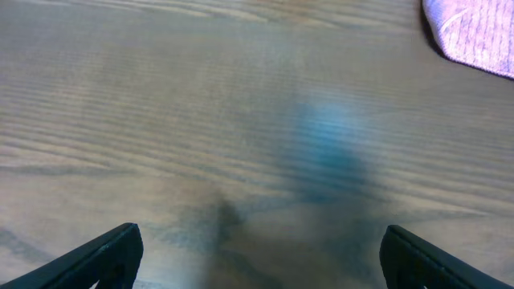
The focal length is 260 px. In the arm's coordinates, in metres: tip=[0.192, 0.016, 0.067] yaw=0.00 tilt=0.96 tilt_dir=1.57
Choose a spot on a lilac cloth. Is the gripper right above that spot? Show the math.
Lilac cloth: pixel (471, 24)
Where the gripper would land: (256, 259)
Error right in the picture ≈ 0.217 m
Error up in the picture ≈ 0.220 m
Picture right, in the arm's axes = (cos(yaw), sin(yaw)) = (cos(0.00), sin(0.00)) = (1.000, 0.000)
Picture up, in the arm's axes = (-sin(yaw), cos(yaw)) = (0.000, 1.000)
Move = error right × picture right + error up × picture up = 0.217 × (1.000, 0.000) + 0.220 × (0.000, 1.000) = (0.217, 0.220) m
Target = tip + move = (0.192, 0.016) + (0.217, 0.220) = (0.409, 0.236) m
Distance to move = √(0.217² + 0.220²) = 0.309 m
Lined up (within 0.02 m)? 0.309 ≥ 0.02, so no
